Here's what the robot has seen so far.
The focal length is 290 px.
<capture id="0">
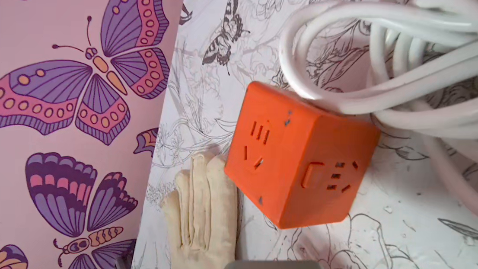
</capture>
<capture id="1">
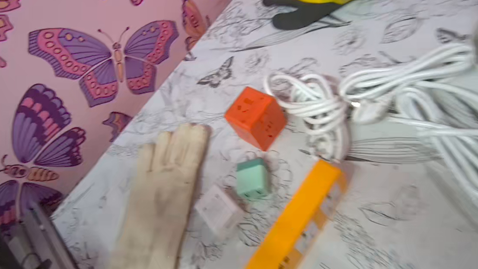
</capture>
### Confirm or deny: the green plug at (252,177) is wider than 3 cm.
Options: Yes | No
Yes

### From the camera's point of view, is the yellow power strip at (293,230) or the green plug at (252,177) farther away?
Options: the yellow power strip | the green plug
the green plug

